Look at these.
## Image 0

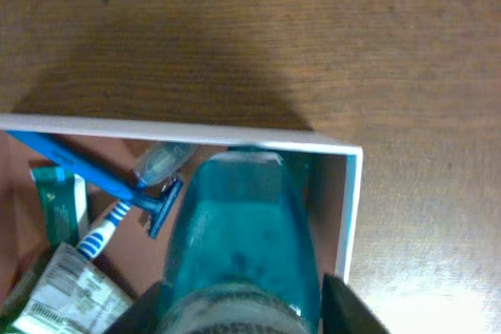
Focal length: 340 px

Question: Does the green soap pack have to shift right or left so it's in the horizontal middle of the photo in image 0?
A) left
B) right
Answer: B) right

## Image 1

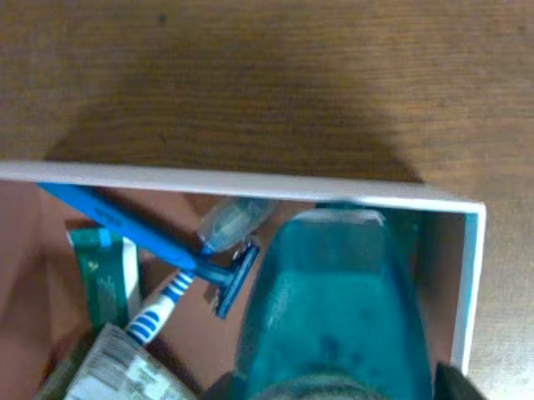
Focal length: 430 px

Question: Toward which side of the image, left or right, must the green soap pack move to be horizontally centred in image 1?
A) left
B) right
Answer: B) right

